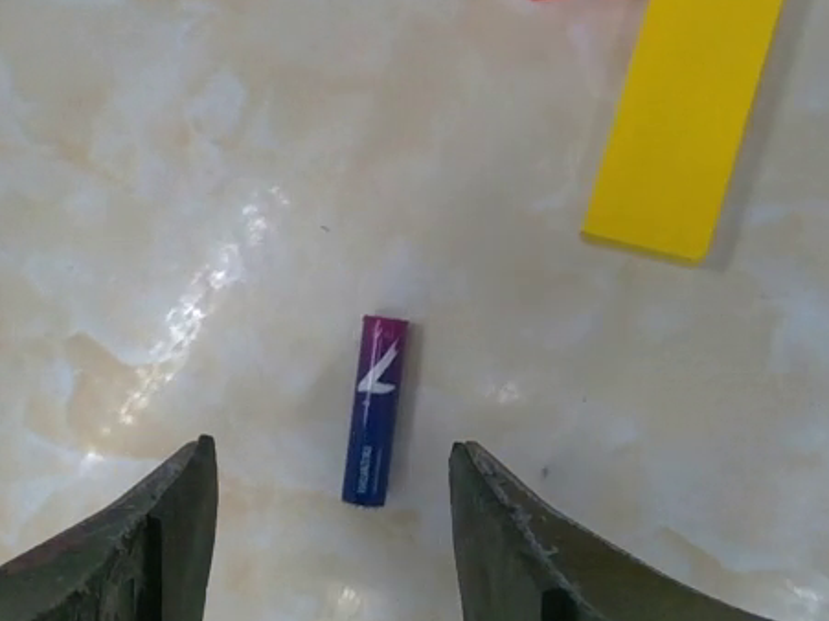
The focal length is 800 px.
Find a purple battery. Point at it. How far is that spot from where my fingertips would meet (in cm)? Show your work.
Where the fingertips would meet: at (332, 459), depth ≈ 14.9 cm
Purple battery: at (377, 412), depth ≈ 17.8 cm
Forward = object depth - fingertip depth = 17.8 - 14.9 = 2.9 cm
Right of the fingertips ≈ 0.9 cm
Down from the fingertips ≈ -0.6 cm
Total distance = sqrt(forward^2 + right^2 + down^2) = sqrt(2.9^2 + 0.9^2 + (-0.6)^2) = 3.1 cm
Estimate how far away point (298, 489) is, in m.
0.191
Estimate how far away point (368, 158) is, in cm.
18.8
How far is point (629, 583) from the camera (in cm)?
8.4
